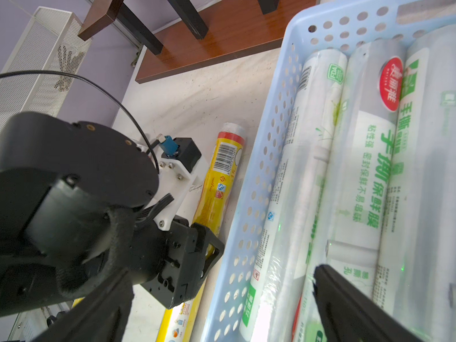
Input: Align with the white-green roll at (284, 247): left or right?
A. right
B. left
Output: A
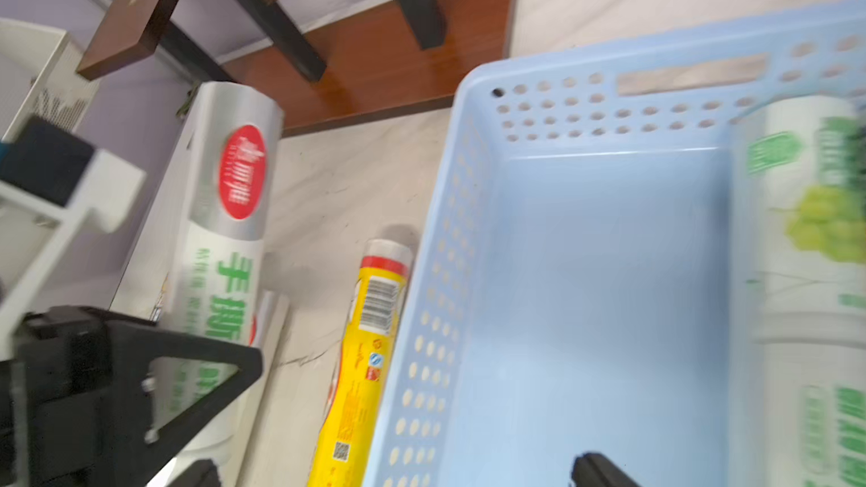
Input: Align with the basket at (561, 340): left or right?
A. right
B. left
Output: A
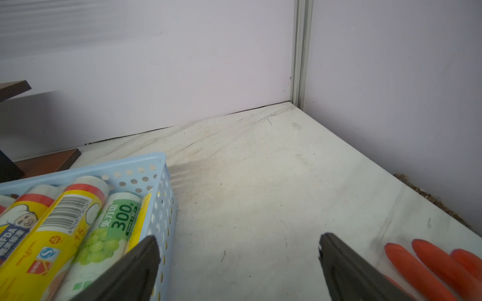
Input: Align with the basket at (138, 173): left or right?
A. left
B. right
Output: A
